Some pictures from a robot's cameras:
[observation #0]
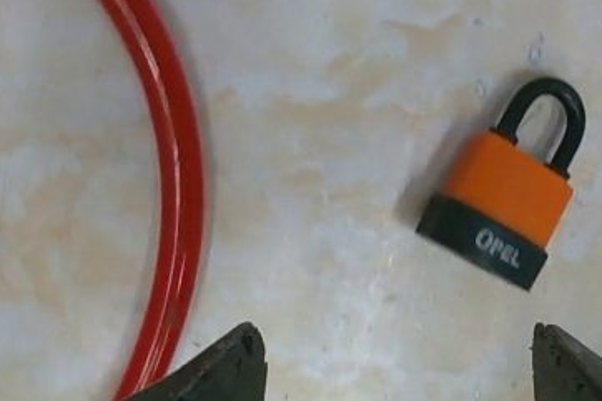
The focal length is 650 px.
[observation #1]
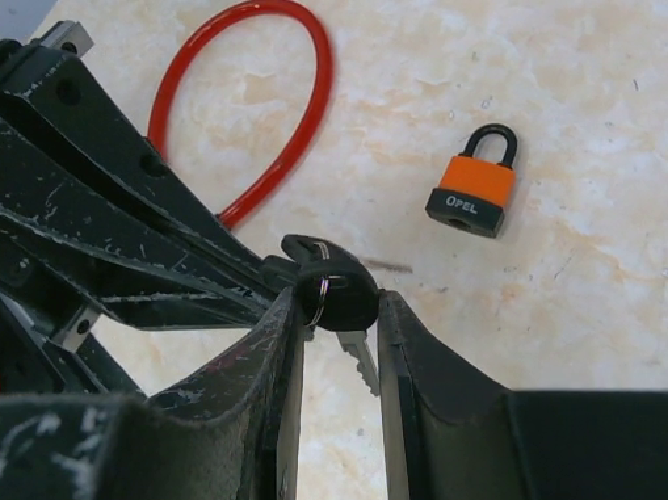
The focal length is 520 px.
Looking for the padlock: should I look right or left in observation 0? right
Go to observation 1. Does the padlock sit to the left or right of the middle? right
